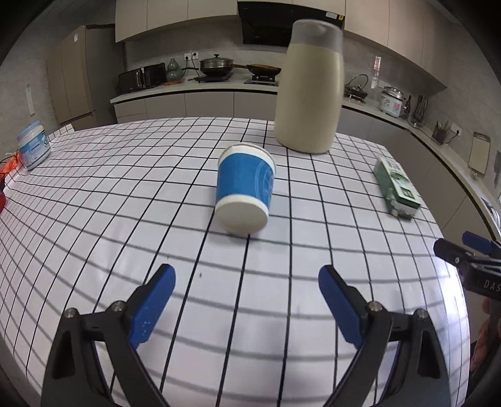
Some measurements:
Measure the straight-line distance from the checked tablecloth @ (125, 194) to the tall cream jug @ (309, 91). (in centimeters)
My estimate is 33.2 cm.
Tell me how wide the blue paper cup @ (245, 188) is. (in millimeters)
About 55 mm.
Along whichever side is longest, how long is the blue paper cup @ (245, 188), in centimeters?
My estimate is 10.1 cm.
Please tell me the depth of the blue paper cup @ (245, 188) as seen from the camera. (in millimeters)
Its depth is about 172 mm.
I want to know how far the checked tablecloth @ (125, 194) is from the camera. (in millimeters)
Looks like 242 mm.
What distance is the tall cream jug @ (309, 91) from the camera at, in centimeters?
The camera is 25.5 cm from the tall cream jug @ (309, 91).
